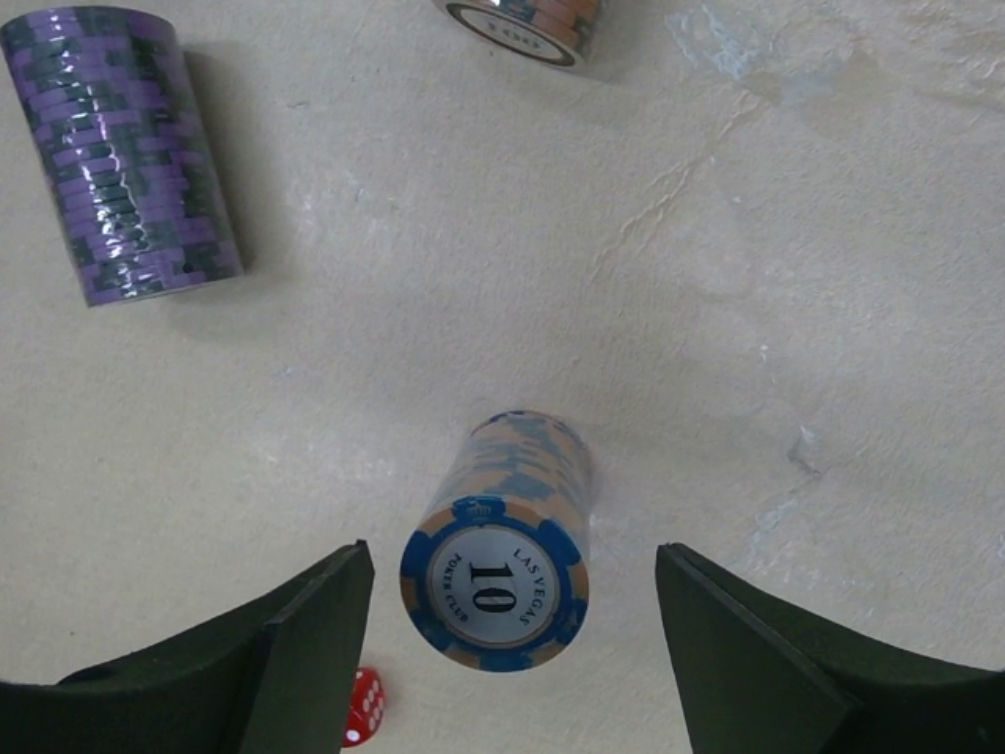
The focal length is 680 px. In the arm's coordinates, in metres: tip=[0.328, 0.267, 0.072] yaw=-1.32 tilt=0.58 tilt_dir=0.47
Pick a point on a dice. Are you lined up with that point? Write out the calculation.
Dice: at (376, 702)
Going straight down, the gripper lands at: (513, 553)
Gap right in the picture ≈ -0.054 m
Gap up in the picture ≈ -0.079 m
Picture right, in the arm's axes = (cos(yaw), sin(yaw)) = (cos(-1.32), sin(-1.32)) = (0.248, -0.969)
Picture up, in the arm's axes = (-sin(yaw), cos(yaw)) = (0.969, 0.248)
Move = gap right · picture right + gap up · picture up = -0.054 · (0.248, -0.969) + (-0.079) · (0.969, 0.248) = (-0.090, 0.033) m
New position = tip + move = (0.328, 0.267) + (-0.090, 0.033) = (0.238, 0.300) m
Length of the move = √((-0.090)² + 0.033²) = 0.096 m
Lined up (within 0.02 m)? 0.096 ≥ 0.02, so no
